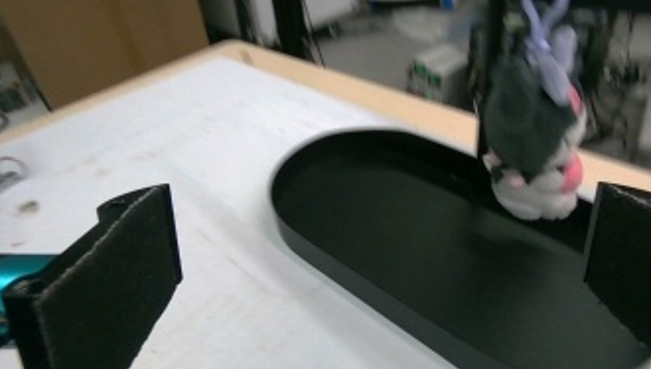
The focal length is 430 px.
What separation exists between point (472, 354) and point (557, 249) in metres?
0.126

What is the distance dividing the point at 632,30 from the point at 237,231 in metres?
2.539

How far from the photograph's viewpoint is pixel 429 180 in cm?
38.4

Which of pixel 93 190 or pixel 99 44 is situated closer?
pixel 93 190

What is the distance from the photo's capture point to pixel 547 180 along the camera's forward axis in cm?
26.8

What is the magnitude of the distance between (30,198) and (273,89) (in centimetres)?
30.2

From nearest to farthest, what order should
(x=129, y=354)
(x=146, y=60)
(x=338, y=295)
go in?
1. (x=129, y=354)
2. (x=338, y=295)
3. (x=146, y=60)

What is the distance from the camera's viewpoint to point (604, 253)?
0.084 metres

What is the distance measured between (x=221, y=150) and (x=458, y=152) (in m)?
0.250

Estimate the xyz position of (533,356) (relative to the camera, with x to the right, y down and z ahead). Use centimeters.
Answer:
(12.3, 10.1, 24.9)

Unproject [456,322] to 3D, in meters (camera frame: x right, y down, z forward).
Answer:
(0.084, 0.089, 0.273)

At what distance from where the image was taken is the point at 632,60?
1842 mm

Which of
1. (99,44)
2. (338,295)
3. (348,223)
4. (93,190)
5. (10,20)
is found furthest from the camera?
(99,44)

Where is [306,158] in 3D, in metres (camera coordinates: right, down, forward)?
(-0.018, -0.024, 0.410)

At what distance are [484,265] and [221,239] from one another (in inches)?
8.17

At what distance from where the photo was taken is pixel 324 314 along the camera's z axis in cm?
29.0

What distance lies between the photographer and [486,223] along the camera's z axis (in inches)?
13.24

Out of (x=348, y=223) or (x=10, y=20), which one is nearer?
(x=348, y=223)

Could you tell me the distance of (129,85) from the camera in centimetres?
68.5

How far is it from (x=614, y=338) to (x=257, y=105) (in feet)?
1.430

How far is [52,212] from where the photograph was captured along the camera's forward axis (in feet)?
1.373

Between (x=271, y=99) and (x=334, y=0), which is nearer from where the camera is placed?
(x=271, y=99)

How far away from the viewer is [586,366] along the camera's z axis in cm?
24.0
